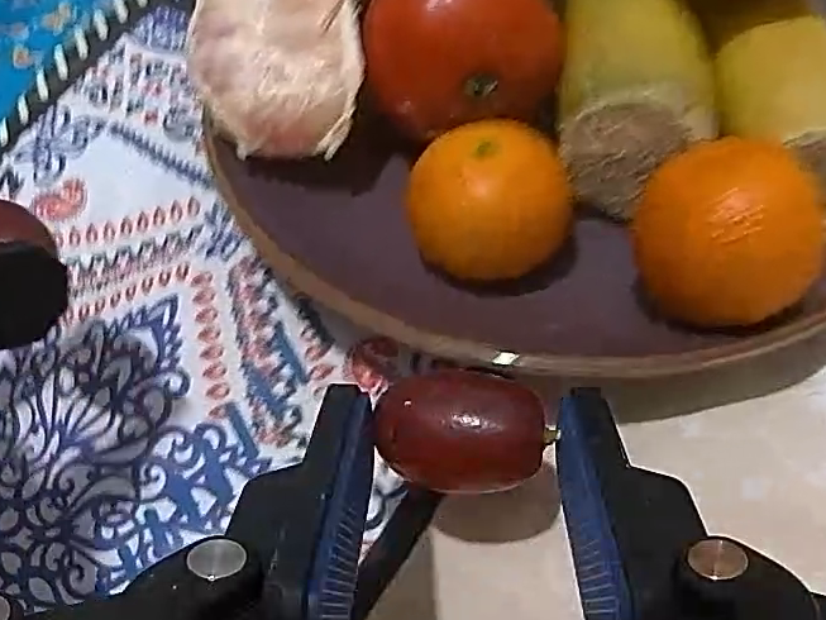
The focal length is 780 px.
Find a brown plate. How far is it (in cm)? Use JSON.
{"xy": [328, 227], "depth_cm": 17.2}
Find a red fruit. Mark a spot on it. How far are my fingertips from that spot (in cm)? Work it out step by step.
Where the fingertips would meet: at (463, 439), depth ≈ 12.9 cm
Red fruit: at (462, 33), depth ≈ 16.8 cm
Ahead = object depth − fingertip depth = 16.8 − 12.9 = 3.9 cm
Right of the fingertips ≈ 0.0 cm
Down from the fingertips ≈ -7.8 cm
Total distance = √(ahead² + right² + down²) = √(3.9² + 0.0² + (-7.8)²) = 8.7 cm
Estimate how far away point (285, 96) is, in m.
0.17
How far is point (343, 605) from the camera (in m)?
0.08
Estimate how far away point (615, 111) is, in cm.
15.4
